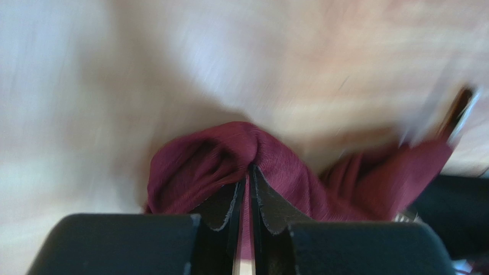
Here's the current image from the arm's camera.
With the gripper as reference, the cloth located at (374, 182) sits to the right.
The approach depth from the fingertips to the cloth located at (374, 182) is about 22 mm.
